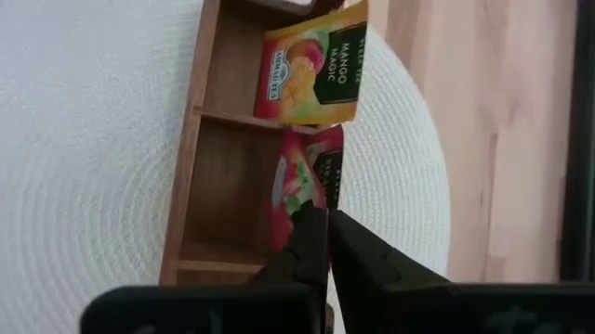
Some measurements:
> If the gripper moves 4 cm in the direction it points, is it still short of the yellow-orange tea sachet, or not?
yes
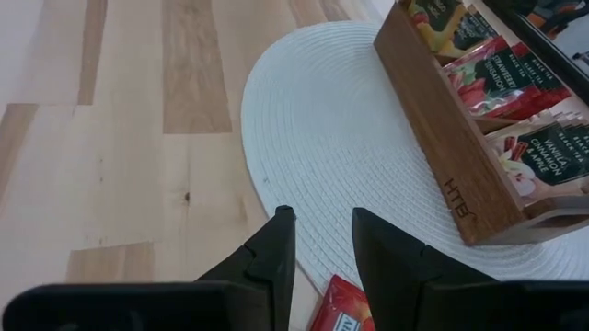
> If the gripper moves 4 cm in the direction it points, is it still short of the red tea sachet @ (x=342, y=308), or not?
no
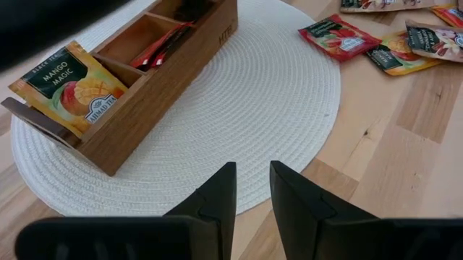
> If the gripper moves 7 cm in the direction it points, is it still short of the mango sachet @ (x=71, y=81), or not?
yes
